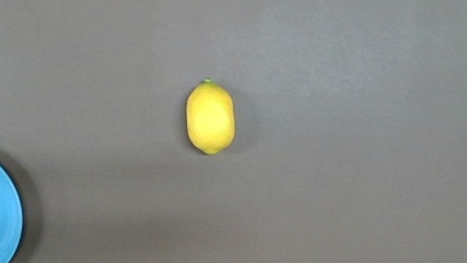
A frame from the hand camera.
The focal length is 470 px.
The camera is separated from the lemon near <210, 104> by 55 cm.
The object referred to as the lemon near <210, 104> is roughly 9 cm long.
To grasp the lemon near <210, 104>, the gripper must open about 5 cm.
